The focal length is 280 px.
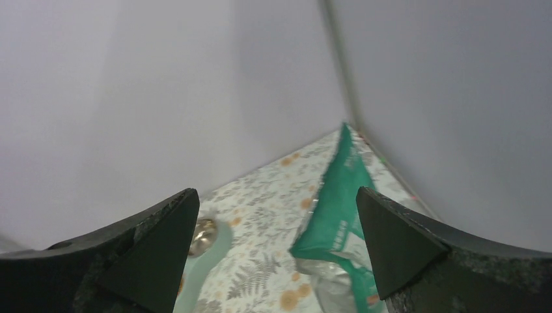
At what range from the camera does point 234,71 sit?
0.773m

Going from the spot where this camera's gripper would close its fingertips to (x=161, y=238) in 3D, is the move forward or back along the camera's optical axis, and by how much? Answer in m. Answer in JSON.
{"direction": "back", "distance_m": 0.044}

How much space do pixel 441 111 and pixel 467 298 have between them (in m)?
0.498

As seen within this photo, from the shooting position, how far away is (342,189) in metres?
0.402

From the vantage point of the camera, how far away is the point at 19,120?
2.323ft

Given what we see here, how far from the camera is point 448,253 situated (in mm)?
71

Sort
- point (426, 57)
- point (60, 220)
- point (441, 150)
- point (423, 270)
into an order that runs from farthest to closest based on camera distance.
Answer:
point (60, 220), point (441, 150), point (426, 57), point (423, 270)

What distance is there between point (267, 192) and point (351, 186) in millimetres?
510

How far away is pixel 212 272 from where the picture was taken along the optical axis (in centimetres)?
76.8

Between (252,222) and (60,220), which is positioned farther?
(60,220)

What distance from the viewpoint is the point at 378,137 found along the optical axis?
827 millimetres

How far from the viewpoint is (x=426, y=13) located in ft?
1.337

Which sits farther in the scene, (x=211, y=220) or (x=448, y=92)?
(x=211, y=220)

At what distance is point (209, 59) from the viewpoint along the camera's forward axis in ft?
2.415

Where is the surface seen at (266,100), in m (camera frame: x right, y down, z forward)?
(-0.036, -0.177, 0.849)

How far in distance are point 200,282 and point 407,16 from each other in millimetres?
755

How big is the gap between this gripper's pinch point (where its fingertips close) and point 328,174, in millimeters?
258

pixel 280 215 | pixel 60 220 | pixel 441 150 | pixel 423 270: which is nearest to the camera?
pixel 423 270

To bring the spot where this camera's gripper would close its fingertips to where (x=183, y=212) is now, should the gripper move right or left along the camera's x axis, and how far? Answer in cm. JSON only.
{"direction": "left", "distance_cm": 4.3}

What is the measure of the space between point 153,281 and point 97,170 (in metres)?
0.904

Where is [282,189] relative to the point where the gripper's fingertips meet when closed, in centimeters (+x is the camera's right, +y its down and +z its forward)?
(1.2, 7.5, 73.4)

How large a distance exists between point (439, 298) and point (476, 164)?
47.7 centimetres

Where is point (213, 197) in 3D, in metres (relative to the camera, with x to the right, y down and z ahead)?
(-0.225, 0.130, 0.978)

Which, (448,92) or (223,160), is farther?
(223,160)

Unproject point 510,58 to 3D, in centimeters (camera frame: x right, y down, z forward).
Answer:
(26.1, -11.4, 31.3)

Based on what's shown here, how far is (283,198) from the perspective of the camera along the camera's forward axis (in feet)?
2.810

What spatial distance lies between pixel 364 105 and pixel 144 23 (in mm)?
610
